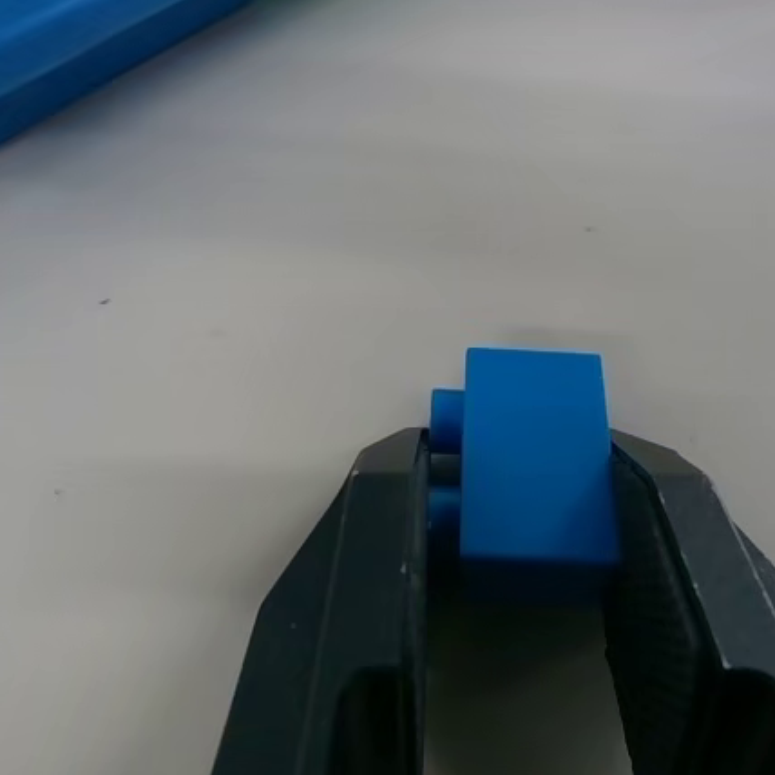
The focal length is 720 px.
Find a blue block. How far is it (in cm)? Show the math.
Location: (536, 457)
Edge pixels: (539, 352), (539, 602)
Apparent span = 602 − 352 = 250 px
True span ≈ 3.1 cm
Distance from the camera = focal length × true span ÷ apparent span = 720 × 3.1 ÷ 250 = 8.9 cm
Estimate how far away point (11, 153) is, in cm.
15.0
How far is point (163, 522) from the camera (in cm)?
10.2
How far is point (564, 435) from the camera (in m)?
0.09
